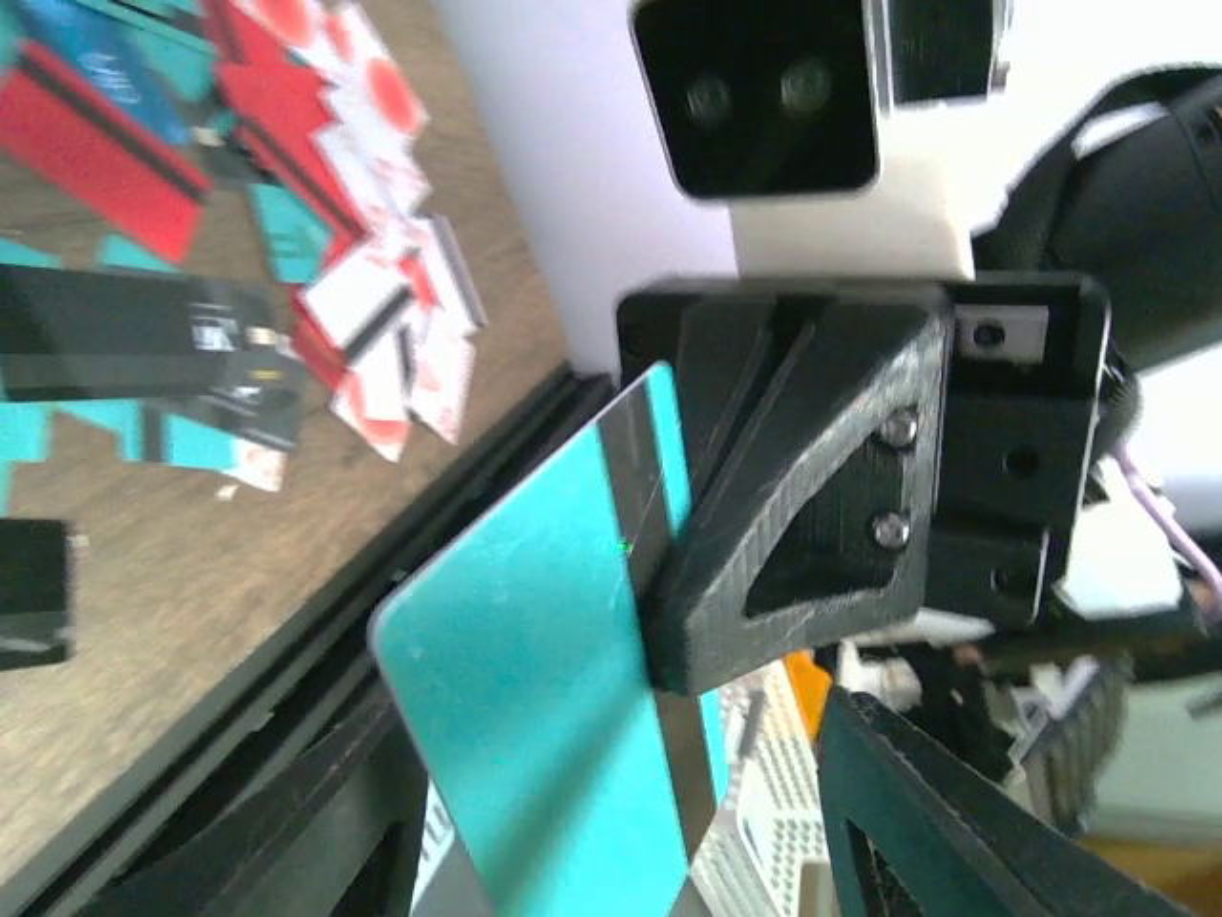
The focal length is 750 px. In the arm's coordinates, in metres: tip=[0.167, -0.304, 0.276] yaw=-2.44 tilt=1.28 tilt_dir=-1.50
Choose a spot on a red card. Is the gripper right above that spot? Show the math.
Red card: at (62, 128)
Going straight down, the gripper lands at: (612, 738)
Gap right in the image ≈ -0.002 m
Gap up in the image ≈ 0.256 m
Image right, in the arm's axes = (cos(yaw), sin(yaw)) = (cos(-2.44), sin(-2.44)) = (-0.764, -0.645)
Image up, in the arm's axes = (-sin(yaw), cos(yaw)) = (0.645, -0.764)
Move = gap right × image right + gap up × image up = -0.002 × (-0.764, -0.645) + 0.256 × (0.645, -0.764) = (0.167, -0.194) m
Goal = tip + move = (0.167, -0.304) + (0.167, -0.194) = (0.334, -0.498) m
Distance to move = √(0.167² + (-0.194)²) = 0.256 m
Lined up (within 0.02 m)? 0.256 ≥ 0.02, so no
